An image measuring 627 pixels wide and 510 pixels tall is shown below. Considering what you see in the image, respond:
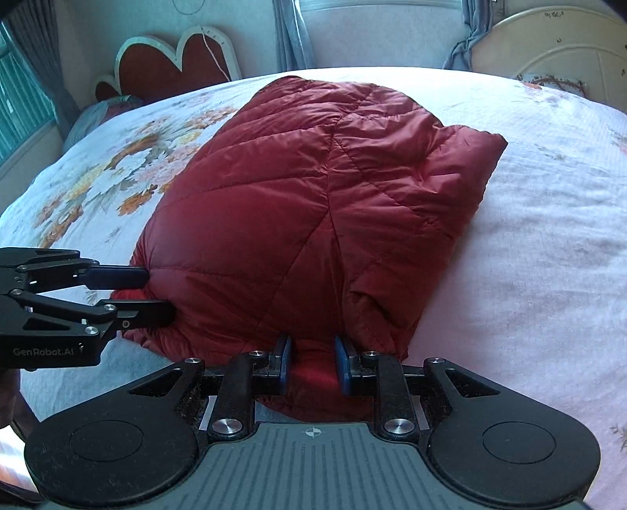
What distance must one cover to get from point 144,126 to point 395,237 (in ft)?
2.602

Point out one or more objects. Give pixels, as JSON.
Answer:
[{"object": "cream headboard", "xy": [557, 59]}]

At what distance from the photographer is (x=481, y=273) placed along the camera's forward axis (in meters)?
0.185

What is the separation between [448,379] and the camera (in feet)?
0.239

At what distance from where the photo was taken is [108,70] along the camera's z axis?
141.1cm

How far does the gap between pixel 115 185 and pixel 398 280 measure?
516 millimetres

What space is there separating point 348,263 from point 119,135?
0.866 meters

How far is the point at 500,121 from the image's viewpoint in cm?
34.1

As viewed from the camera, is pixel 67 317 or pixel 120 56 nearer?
pixel 67 317

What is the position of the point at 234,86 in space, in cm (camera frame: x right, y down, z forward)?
(-20.7, -48.4, 64.1)

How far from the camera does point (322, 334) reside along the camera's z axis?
0.401 ft

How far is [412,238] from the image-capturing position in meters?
0.112

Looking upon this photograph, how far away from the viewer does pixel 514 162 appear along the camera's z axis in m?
0.275

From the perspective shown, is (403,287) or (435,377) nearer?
(435,377)

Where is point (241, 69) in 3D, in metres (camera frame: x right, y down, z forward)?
(-0.426, -1.205, 1.413)

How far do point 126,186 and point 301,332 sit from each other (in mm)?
448

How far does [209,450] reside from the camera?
48mm

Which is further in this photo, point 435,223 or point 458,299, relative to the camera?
point 458,299
